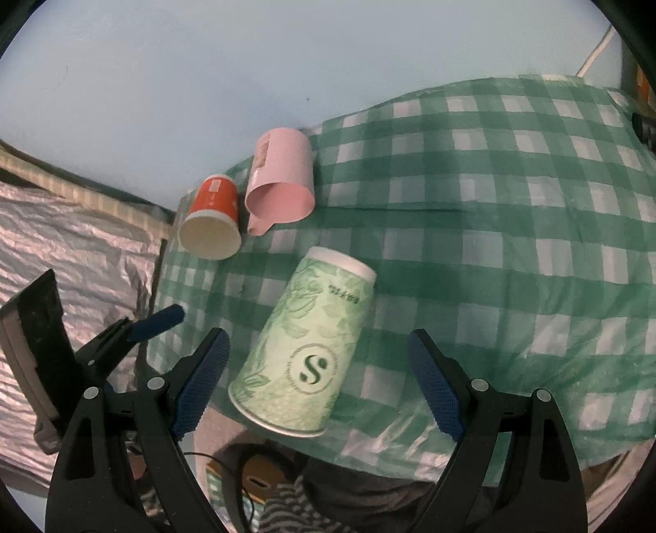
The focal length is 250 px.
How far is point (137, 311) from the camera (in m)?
0.565
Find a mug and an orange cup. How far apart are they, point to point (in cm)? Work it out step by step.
Mug: pixel (283, 180), depth ≈ 22.9 cm
Orange cup: pixel (211, 217), depth ≈ 28.2 cm
Offset across the image ≈ 9.8 cm
Depth offset = 28.2 − 22.9 = 5.3 cm
Straight-line distance = √(offset across the image² + depth offset²) = √(9.8² + 5.3²) = 11.1 cm
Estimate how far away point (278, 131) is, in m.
0.260
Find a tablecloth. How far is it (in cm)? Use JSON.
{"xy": [492, 246], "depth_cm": 16.6}
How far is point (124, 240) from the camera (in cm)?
55.4
